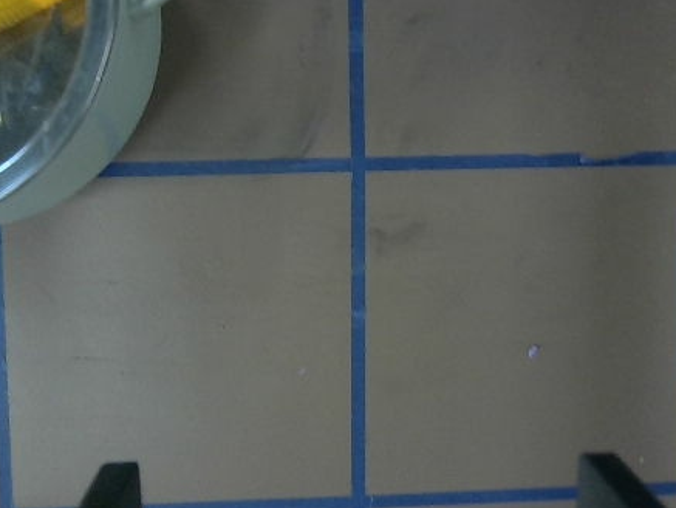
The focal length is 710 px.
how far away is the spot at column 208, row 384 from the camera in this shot 19.1 inches.
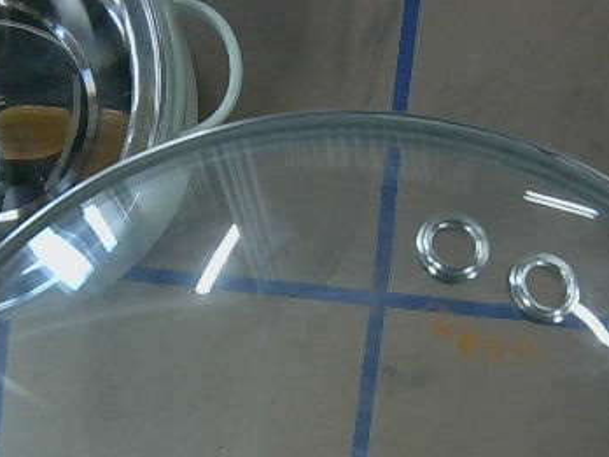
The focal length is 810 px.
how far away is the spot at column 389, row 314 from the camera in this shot 18.1 inches.
